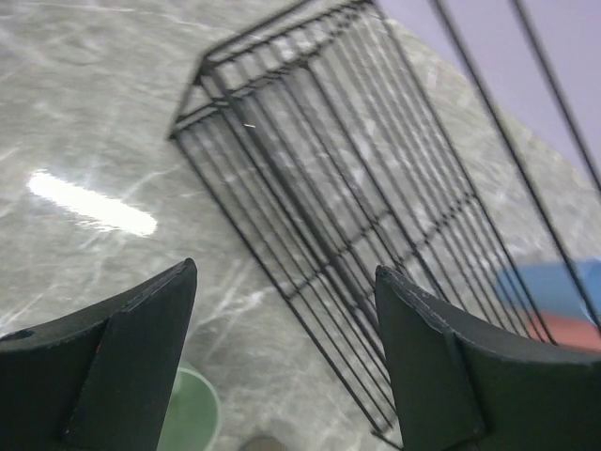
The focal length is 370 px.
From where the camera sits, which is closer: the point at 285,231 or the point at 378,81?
the point at 285,231

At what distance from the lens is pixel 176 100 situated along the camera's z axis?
0.385 meters

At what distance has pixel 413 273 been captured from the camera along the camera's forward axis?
51.0 centimetres

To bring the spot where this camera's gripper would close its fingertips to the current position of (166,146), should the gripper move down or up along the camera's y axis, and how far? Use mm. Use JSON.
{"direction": "up", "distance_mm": 102}

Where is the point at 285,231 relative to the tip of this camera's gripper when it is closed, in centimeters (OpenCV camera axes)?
(-1.1, -1.3, 27.9)

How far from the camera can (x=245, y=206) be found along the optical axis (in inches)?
16.09

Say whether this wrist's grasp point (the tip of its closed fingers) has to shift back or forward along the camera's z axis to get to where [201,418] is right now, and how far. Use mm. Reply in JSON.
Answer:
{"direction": "forward", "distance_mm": 136}

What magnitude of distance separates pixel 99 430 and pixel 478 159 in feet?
2.057

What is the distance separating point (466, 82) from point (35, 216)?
0.615m

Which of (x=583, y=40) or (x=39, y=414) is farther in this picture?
(x=583, y=40)

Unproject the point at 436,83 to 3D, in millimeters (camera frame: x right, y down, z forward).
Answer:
(210, -222, 560)

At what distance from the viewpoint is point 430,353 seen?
3.37 inches

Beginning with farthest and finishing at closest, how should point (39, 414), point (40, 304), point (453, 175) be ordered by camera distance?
point (453, 175) > point (40, 304) > point (39, 414)

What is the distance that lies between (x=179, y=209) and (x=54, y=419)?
0.324 m

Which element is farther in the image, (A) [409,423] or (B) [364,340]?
(B) [364,340]

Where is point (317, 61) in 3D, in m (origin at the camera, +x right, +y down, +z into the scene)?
(0.024, -0.213, 0.468)

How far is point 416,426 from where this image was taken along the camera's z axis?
0.316 ft

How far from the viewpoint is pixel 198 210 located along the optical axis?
0.386 m

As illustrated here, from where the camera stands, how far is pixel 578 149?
2.202 feet

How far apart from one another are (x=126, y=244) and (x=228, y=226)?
10.3cm

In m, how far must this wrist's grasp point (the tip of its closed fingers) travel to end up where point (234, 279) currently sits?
0.258

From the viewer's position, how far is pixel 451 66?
0.578 metres

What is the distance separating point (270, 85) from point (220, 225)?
0.179 m

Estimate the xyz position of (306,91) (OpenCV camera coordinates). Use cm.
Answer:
(0.9, -17.0, 45.7)

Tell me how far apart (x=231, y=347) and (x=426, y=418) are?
32.8 centimetres

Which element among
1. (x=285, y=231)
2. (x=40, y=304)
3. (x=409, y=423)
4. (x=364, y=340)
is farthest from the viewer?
(x=364, y=340)

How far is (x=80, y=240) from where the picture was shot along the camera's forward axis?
1.102 ft
